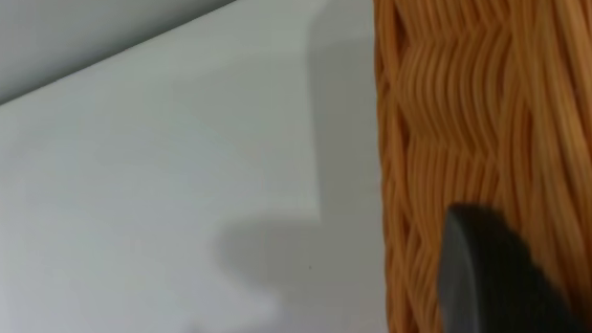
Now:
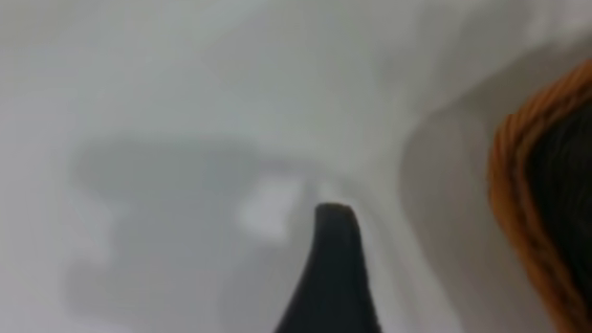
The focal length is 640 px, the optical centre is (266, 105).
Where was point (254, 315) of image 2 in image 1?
out of view
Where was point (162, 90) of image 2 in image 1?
[218, 246]
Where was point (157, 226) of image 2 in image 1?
out of view
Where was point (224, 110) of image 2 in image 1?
[279, 279]
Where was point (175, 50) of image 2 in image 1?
[238, 205]
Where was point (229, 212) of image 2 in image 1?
out of view
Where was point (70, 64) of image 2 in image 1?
[134, 205]
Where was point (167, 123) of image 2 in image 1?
[217, 283]
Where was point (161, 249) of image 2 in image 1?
out of view
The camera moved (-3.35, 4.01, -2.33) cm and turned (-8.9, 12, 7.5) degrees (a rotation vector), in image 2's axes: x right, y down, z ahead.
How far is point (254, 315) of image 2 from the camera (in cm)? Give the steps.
Match in image 1: out of view, so can't triangulate
Depth ≈ 36.1 cm
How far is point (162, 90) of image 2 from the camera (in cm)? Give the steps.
Match in image 1: (218, 246)
Lens distortion: small
With the camera's turn undone = (218, 246) rotated by (8.9, -12, -7.5) degrees = (95, 161)
Disparity in y = 161 - 90 = 71 px
Pixels from centre = 161 - 105 = 56 px
Depth = (focal length * move down - pixels from centre * move ahead) / disparity = (640 * 4.01 - 56 * (-2.33)) / 71 = (2566.4 - (-130.48)) / 71 = 2696.88 / 71 = 38.0 cm
